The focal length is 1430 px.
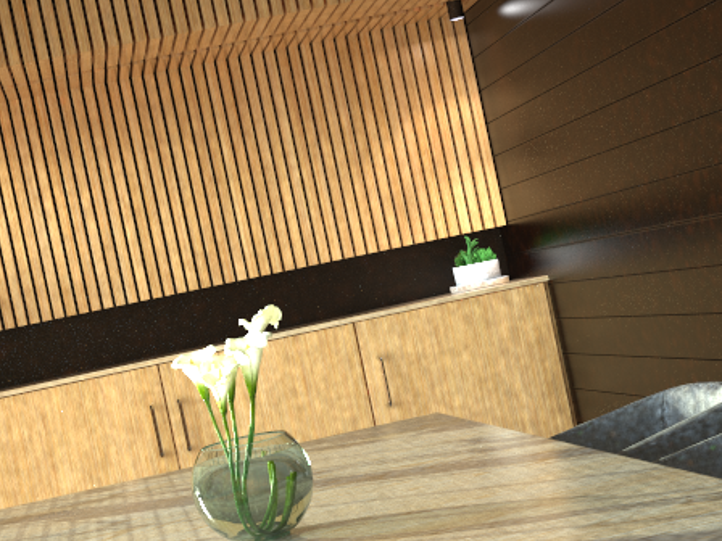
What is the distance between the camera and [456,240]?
971 centimetres

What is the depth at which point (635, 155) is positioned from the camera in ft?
23.8

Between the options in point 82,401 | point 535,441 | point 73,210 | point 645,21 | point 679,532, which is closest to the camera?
point 679,532

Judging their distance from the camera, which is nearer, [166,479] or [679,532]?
[679,532]

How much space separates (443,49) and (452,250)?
134cm

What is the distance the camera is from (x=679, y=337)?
7173 millimetres

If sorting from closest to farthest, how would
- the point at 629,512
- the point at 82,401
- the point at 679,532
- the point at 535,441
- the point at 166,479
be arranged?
the point at 679,532
the point at 629,512
the point at 535,441
the point at 166,479
the point at 82,401

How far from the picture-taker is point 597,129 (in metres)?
7.68

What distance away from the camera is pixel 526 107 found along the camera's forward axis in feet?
28.6

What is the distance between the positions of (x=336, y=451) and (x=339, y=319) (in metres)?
3.91

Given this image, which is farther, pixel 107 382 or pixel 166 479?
pixel 107 382

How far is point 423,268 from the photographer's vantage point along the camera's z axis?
31.7 feet

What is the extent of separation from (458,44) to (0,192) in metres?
3.16

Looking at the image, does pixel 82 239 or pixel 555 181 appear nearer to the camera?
pixel 555 181

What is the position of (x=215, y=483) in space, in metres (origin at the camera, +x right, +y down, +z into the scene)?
(-0.34, 0.50, 3.29)

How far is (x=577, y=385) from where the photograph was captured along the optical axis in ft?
29.0

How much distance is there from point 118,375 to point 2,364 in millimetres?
1100

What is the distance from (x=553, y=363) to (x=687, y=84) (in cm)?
282

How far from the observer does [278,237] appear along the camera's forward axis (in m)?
9.32

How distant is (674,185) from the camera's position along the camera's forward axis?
6.87m

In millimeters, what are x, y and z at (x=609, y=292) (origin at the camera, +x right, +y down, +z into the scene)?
(1359, 122, 7978)

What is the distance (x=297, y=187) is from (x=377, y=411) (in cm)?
161

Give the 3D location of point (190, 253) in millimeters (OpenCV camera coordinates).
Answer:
(-1098, -110, 9176)
